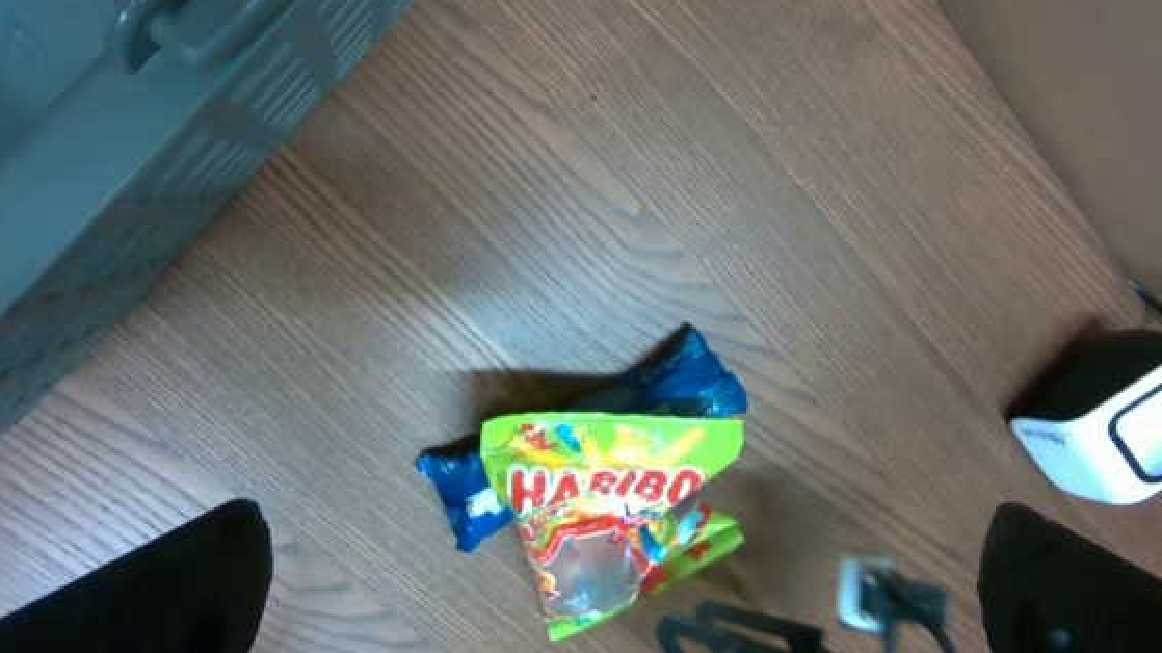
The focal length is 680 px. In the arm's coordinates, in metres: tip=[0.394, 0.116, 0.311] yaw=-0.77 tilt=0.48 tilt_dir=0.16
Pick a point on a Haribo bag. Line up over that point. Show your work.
Haribo bag: pixel (597, 475)
Where the gripper would land: (455, 314)
Offset right in the picture: about 0.072 m
Offset up in the picture: about -0.086 m
Picture right, in the arm's axes = (cos(yaw), sin(yaw)) = (cos(-0.77), sin(-0.77)) = (0.718, -0.696)
Picture up, in the arm's axes = (-sin(yaw), cos(yaw)) = (0.696, 0.718)
Move = offset right * picture right + offset up * picture up = 0.072 * (0.718, -0.696) + (-0.086) * (0.696, 0.718) = (-0.008, -0.112) m
New position = tip + move = (0.394, 0.116) + (-0.008, -0.112) = (0.386, 0.004) m
Length of the move = sqrt((-0.008)^2 + (-0.112)^2) = 0.112 m
Lined up already (within 0.02 m)? 0.112 >= 0.02, so no
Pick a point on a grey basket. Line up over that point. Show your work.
Grey basket: pixel (94, 177)
Where the gripper would land: (455, 314)
Offset right in the picture: about -0.100 m
Offset up in the picture: about 0.057 m
Picture right, in the arm's axes = (cos(yaw), sin(yaw)) = (cos(-0.77), sin(-0.77)) = (0.718, -0.696)
Picture up, in the arm's axes = (-sin(yaw), cos(yaw)) = (0.696, 0.718)
Move = offset right * picture right + offset up * picture up = -0.100 * (0.718, -0.696) + 0.057 * (0.696, 0.718) = (-0.032, 0.111) m
New position = tip + move = (0.394, 0.116) + (-0.032, 0.111) = (0.362, 0.227) m
Length of the move = sqrt((-0.032)^2 + 0.111^2) = 0.116 m
Lined up already (within 0.02 m)? 0.116 >= 0.02, so no
